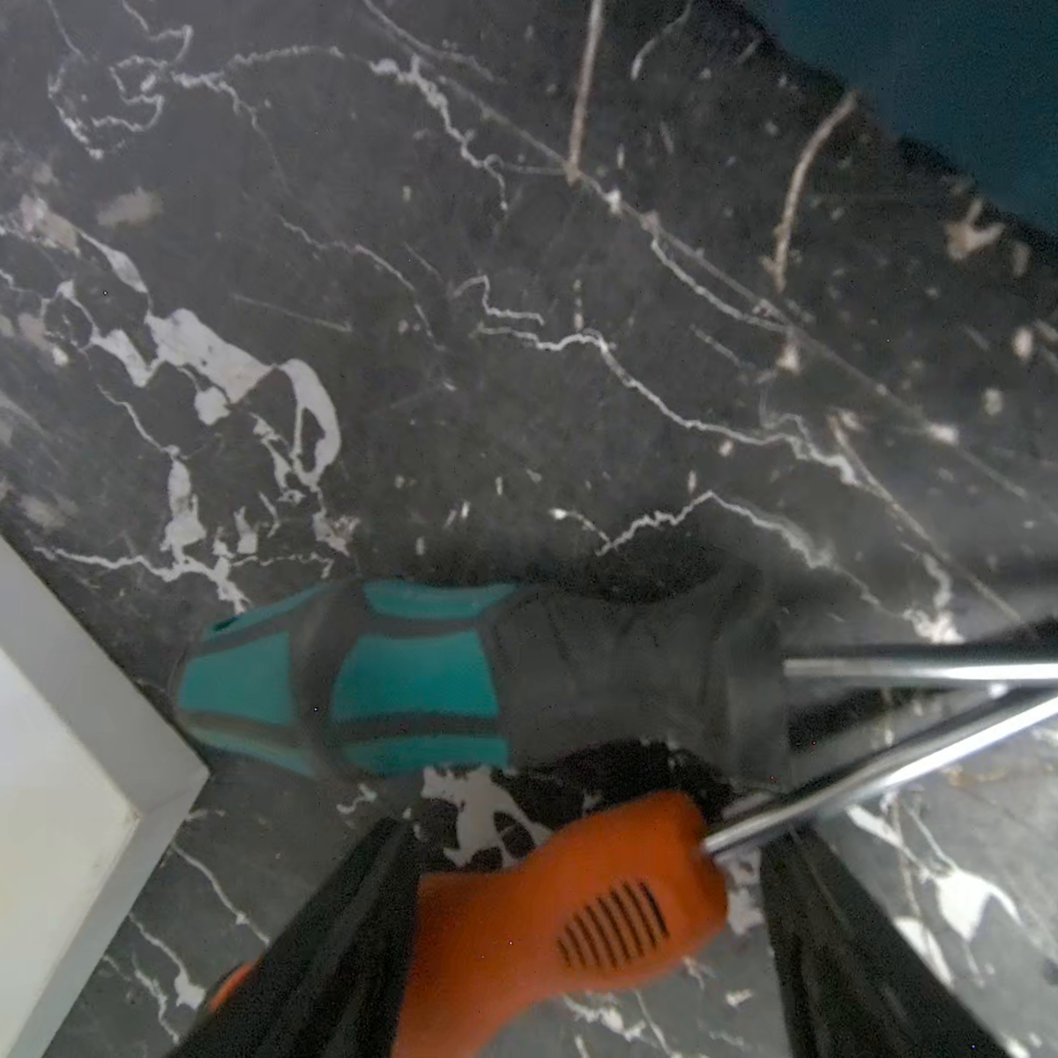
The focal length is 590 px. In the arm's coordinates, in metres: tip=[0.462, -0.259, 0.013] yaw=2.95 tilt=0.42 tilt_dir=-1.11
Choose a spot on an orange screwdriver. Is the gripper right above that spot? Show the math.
Orange screwdriver: pixel (570, 917)
Spot straight below the gripper: (593, 853)
Error right in the picture ≈ 0.001 m
Error up in the picture ≈ 0.003 m
Picture right, in the arm's axes = (cos(yaw), sin(yaw)) = (cos(2.95), sin(2.95)) = (-0.982, 0.190)
Picture up, in the arm's axes = (-sin(yaw), cos(yaw)) = (-0.190, -0.982)
Move = error right · picture right + error up · picture up = 0.001 · (-0.982, 0.190) + 0.003 · (-0.190, -0.982) = (-0.002, -0.003) m
New position = tip + move = (0.462, -0.259) + (-0.002, -0.003) = (0.460, -0.262) m
Length of the move = √((-0.002)² + (-0.003)²) = 0.004 m
Lined up (within 0.02 m)? 0.004 < 0.02, so yes
